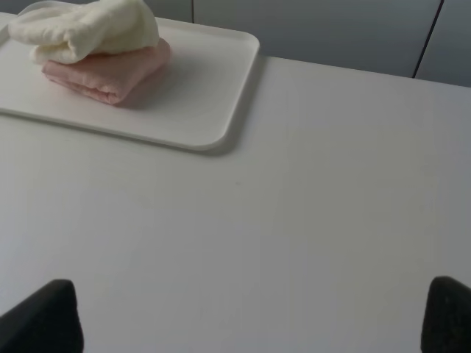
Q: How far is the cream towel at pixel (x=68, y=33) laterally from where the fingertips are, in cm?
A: left by 17.8
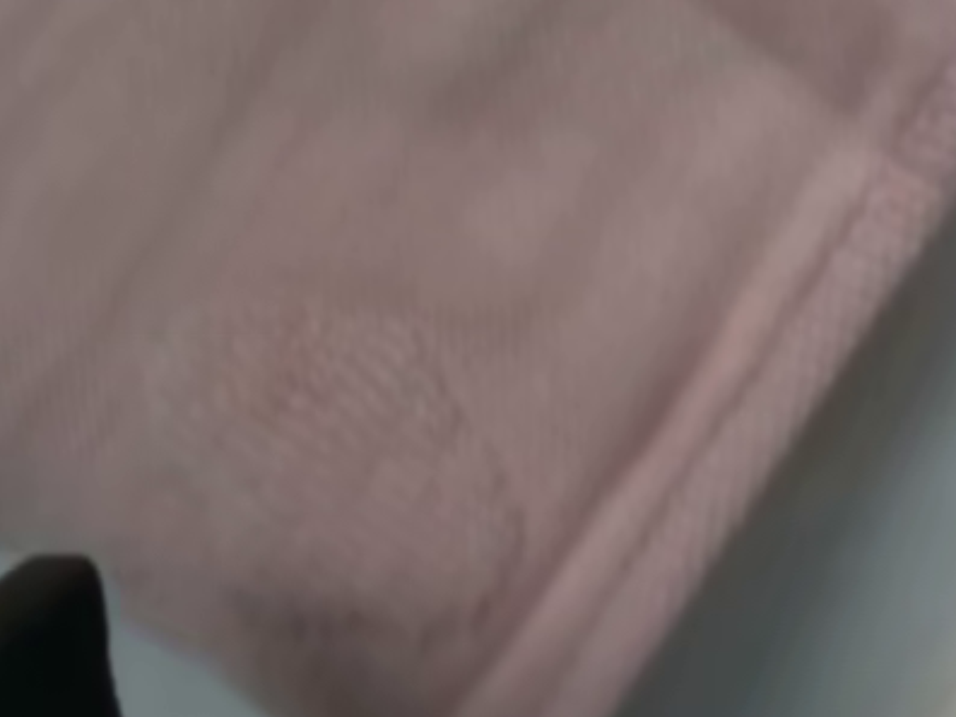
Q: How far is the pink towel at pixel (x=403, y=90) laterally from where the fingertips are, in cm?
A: left by 2.2
